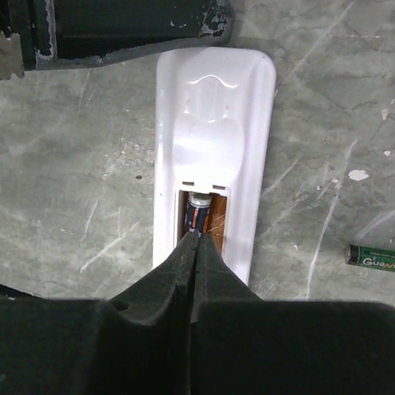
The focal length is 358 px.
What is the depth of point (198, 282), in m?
0.092
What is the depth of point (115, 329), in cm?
3.8
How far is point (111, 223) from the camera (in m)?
0.194
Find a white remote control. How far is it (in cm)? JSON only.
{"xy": [215, 123], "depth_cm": 15.8}
